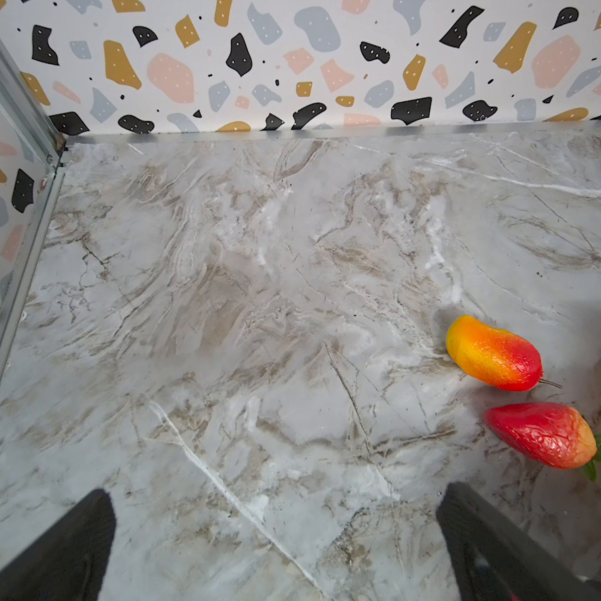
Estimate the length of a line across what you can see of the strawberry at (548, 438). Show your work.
True size ≈ 4.5 cm
Endpoints: (539, 461), (562, 405)
Size in pixels = √((562 − 539)² + (461 − 405)²) = 61 px
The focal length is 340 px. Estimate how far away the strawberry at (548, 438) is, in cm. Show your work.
Depth = focal length × true size ÷ size in pixels = 340 × 4.5 ÷ 61 = 25.1 cm
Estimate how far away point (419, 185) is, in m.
0.431
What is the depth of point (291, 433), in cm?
31.1
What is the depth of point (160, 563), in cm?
27.2
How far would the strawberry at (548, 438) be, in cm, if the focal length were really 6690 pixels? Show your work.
Depth = focal length × true size ÷ size in pixels = 6690 × 4.5 ÷ 61 = 493.5 cm
